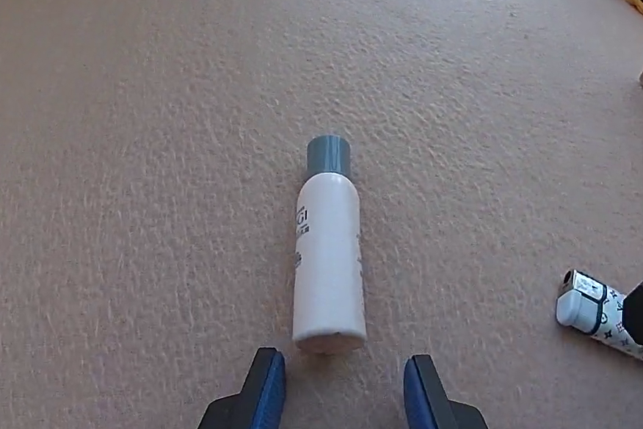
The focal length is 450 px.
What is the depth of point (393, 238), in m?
0.16
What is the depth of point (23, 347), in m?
0.11
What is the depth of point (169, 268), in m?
0.14
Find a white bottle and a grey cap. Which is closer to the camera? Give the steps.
White bottle: at (327, 262), depth ≈ 12.6 cm
Grey cap: at (327, 153), depth ≈ 15.1 cm
Comparison: 12.6 < 15.1
Closer: white bottle
